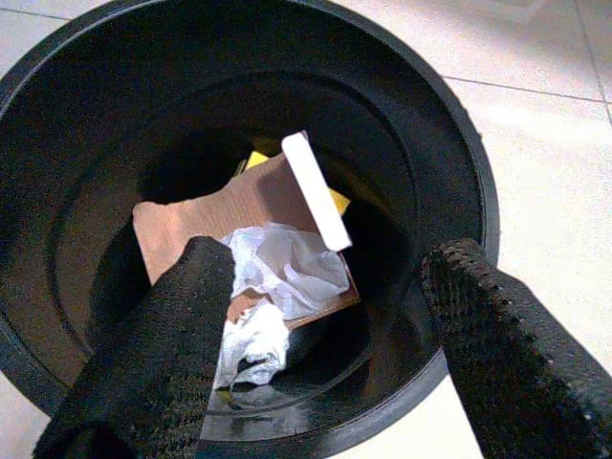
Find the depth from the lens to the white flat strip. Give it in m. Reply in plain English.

The picture puts the white flat strip at a depth of 0.28 m.

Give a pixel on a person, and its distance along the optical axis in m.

I can't spot any person.

